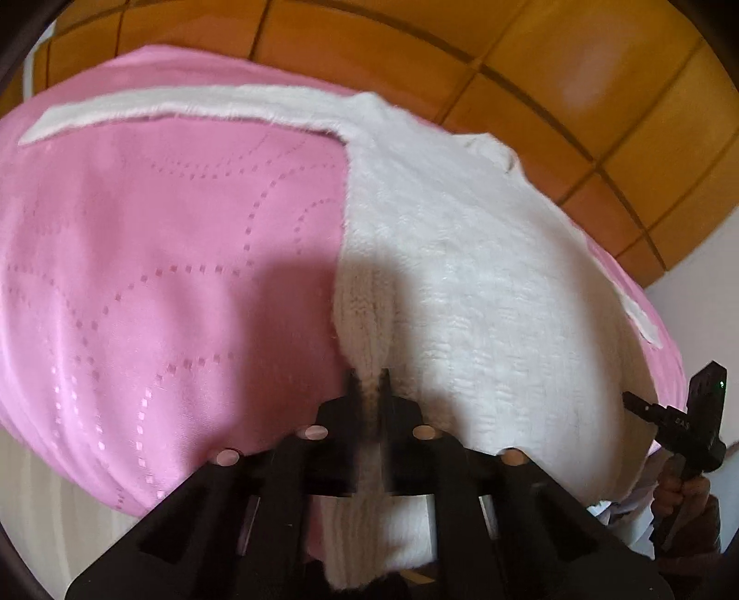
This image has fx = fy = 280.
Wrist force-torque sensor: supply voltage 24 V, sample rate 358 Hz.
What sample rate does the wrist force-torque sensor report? The sensor reports a sample rate of 358 Hz.
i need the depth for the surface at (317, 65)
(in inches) 14.5 in
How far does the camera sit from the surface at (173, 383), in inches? 3.8 in
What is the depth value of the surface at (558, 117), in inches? 15.2 in
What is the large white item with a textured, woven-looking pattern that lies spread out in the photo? A knitted sweater
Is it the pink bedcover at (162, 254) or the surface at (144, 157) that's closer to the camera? the pink bedcover at (162, 254)
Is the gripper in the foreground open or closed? The gripper looks closed, or almost closed.
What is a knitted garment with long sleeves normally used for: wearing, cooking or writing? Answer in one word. Wearing
